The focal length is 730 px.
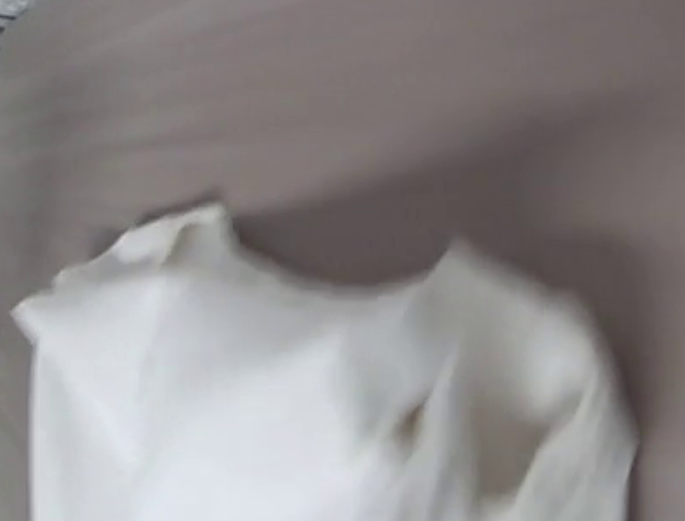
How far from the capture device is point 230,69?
27.5cm

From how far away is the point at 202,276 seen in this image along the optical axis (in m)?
0.245

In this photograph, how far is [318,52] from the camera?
23.5 centimetres

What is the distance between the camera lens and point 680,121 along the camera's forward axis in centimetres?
14.0

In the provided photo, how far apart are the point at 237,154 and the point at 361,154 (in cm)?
6.9

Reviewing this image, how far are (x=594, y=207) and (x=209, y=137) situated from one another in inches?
6.80

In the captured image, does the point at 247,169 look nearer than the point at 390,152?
No

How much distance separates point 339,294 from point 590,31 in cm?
10.8

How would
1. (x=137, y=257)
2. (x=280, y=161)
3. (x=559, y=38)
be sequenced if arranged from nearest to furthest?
(x=559, y=38) < (x=280, y=161) < (x=137, y=257)

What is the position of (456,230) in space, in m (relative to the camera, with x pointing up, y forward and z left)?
(0.008, 0.188, -0.029)

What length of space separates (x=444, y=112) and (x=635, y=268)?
70 millimetres

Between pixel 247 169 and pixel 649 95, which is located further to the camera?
pixel 247 169

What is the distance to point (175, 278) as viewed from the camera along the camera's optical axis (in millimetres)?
251

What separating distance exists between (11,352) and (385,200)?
409 millimetres

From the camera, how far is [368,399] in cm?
17.4

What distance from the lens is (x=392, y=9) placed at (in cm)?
20.8

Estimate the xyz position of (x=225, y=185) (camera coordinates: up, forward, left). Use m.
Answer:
(0.028, 0.273, 0.045)

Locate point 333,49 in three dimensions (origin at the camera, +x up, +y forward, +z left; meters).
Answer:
(0.068, 0.229, 0.003)

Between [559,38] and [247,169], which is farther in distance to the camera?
[247,169]

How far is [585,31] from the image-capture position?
0.520ft

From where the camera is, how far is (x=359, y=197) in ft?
0.709

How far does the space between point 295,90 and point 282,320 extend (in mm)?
82

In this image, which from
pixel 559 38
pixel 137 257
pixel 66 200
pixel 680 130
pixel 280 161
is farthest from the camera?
pixel 66 200
